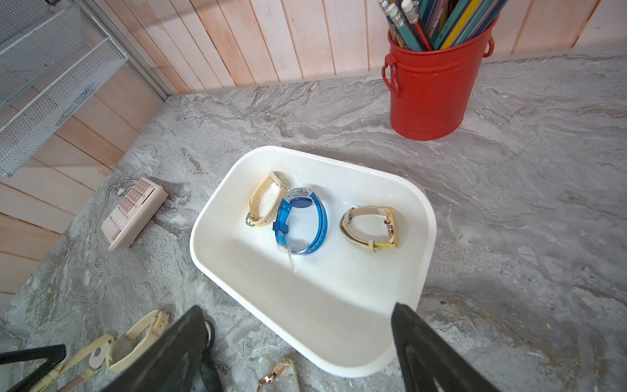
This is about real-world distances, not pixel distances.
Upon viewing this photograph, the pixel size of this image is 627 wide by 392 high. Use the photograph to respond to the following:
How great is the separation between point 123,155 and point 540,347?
82.8cm

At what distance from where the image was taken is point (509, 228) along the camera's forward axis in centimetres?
21.7

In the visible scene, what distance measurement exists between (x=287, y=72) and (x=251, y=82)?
4.32 inches

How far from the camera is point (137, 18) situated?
1.743ft

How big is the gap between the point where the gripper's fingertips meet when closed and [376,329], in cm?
14.4

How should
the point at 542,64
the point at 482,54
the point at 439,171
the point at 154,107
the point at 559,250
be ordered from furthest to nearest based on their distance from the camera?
the point at 154,107
the point at 542,64
the point at 439,171
the point at 482,54
the point at 559,250

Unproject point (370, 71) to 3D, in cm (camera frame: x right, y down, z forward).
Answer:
(13.8, -22.5, 43.1)

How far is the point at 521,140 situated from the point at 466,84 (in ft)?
0.307

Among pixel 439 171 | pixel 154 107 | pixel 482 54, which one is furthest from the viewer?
pixel 154 107

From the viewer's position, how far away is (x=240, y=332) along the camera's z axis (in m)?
0.260

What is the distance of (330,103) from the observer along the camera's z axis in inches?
15.93

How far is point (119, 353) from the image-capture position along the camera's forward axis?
0.276 metres

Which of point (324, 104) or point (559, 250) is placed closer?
point (559, 250)

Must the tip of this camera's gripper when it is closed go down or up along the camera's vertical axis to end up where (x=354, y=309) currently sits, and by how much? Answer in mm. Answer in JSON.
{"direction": "down", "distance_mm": 62}

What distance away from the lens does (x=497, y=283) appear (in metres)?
0.201

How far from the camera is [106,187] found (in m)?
0.549

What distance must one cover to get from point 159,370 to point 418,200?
20.5cm

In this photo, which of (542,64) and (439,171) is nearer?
(439,171)

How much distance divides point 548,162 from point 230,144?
18.43 inches

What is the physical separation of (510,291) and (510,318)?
0.069 ft

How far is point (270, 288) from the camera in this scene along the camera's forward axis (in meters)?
0.268

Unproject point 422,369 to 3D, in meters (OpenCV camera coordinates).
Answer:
(0.043, 0.058, 0.077)

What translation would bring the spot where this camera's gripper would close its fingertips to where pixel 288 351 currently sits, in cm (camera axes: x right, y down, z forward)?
(-1.4, 10.7, 13.9)

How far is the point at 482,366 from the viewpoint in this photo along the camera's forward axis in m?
0.179

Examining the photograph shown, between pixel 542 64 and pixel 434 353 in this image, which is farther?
pixel 542 64

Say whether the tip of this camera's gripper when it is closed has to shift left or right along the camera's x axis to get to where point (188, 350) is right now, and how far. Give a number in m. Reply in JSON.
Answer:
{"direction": "left", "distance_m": 0.042}

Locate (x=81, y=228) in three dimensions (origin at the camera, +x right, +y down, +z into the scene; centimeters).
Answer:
(-49.9, 7.4, 49.8)
